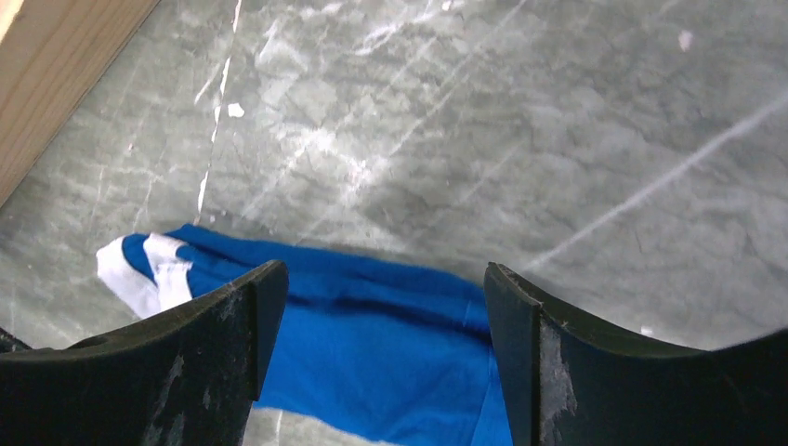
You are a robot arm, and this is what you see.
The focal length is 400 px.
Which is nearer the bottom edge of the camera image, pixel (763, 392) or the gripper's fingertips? pixel (763, 392)
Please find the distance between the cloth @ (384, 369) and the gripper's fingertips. 2 in
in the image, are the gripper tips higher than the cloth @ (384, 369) yes
